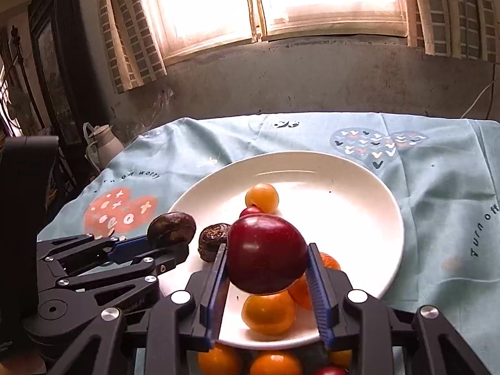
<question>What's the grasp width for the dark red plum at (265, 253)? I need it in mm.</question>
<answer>I'd say 37 millimetres.</answer>
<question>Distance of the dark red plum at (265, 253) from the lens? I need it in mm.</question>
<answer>Close to 104 millimetres.</answer>
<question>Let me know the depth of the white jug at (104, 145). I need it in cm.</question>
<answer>Around 83 centimetres.</answer>
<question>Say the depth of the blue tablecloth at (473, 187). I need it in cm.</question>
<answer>23 centimetres.</answer>
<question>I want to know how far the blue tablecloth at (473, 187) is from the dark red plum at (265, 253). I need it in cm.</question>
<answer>Around 29 centimetres.</answer>
